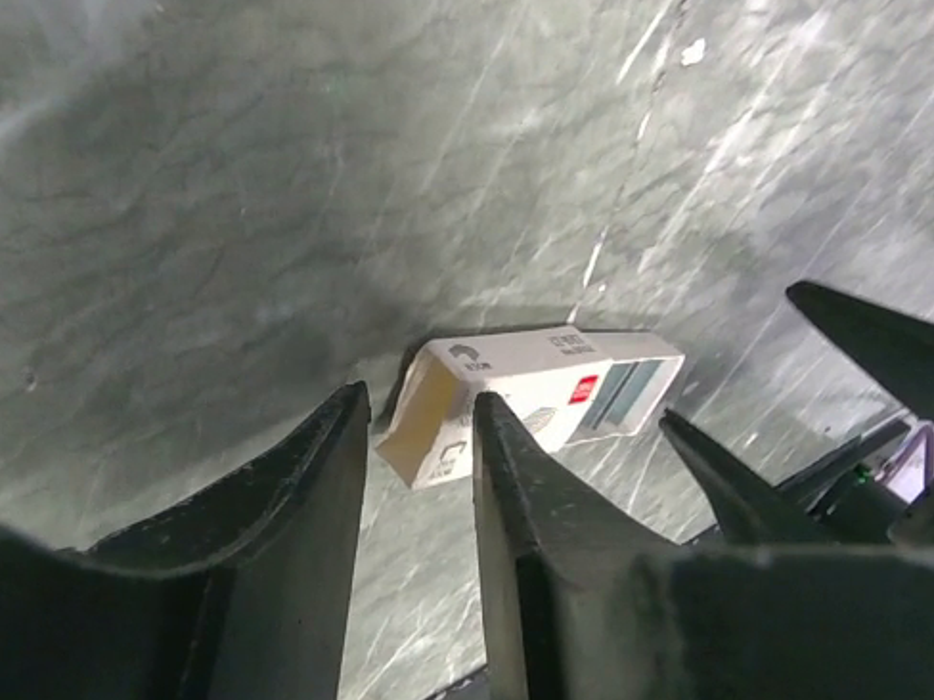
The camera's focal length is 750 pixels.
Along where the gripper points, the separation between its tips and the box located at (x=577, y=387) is 2.0 centimeters.
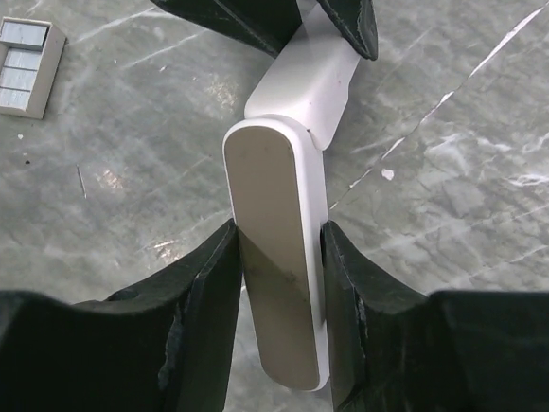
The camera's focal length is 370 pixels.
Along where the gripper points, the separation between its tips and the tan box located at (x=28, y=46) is 11.1 centimeters.
